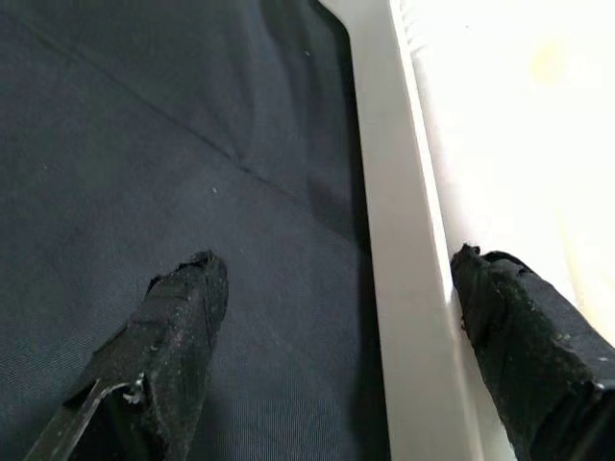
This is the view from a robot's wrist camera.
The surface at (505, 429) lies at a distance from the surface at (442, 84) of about 11.7 centimeters.
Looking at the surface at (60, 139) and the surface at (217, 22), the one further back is the surface at (217, 22).
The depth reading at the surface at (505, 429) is 7.9 centimeters.
